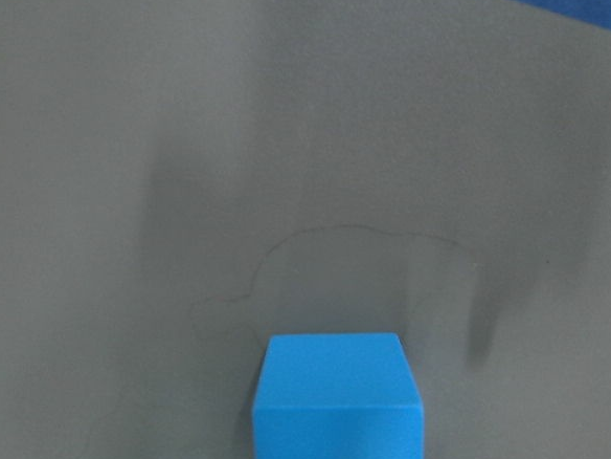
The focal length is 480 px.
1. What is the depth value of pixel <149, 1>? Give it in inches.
6.6
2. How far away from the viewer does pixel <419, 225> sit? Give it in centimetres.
18.1
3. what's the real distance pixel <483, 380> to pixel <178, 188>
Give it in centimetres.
14.1
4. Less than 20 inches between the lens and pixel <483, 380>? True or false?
True
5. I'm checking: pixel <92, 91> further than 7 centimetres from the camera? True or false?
True
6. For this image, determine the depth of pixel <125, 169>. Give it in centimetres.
18.0
